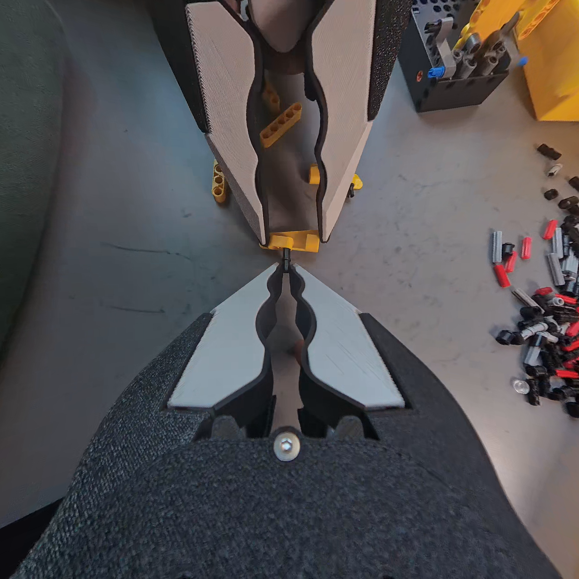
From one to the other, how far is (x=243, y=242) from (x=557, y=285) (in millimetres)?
226

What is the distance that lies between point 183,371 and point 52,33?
226mm

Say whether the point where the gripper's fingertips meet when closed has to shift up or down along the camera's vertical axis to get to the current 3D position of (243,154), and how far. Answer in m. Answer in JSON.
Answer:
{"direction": "up", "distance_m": 0.051}

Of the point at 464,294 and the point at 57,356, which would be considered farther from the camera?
the point at 464,294

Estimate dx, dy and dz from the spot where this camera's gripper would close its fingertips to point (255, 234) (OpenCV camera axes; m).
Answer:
(-0.021, -0.019, -0.005)

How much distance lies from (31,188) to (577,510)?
1.247 ft

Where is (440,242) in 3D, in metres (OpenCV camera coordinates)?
(0.107, -0.033, 0.173)

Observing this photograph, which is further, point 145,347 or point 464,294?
point 464,294

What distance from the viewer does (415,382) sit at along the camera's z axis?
70mm

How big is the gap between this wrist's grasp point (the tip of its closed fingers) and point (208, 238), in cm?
5.6

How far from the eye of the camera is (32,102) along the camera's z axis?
139 millimetres

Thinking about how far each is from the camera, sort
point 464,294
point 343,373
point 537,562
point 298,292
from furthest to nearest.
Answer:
1. point 464,294
2. point 298,292
3. point 343,373
4. point 537,562

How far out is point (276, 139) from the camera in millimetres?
171

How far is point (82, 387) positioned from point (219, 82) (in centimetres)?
17.0

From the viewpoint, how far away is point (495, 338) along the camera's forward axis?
0.537 feet

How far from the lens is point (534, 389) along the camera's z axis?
15.6 centimetres

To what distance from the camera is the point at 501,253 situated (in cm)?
17.2

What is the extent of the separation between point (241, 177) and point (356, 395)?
0.111 meters

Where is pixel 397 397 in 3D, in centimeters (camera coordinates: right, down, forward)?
(2.9, 2.9, 6.5)

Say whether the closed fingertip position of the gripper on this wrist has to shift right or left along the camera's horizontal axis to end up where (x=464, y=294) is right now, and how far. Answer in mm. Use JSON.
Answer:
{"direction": "right", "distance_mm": 121}

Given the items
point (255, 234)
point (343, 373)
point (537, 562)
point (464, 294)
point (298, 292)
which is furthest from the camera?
point (464, 294)

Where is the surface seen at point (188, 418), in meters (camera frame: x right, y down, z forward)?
(-0.025, 0.032, 0.060)

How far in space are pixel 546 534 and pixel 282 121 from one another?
31.2 centimetres

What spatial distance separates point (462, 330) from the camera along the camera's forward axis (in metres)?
0.163

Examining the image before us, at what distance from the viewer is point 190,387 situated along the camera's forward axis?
0.068 m

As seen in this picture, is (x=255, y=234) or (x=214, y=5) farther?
(x=255, y=234)

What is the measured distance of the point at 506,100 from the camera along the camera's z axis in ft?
0.652
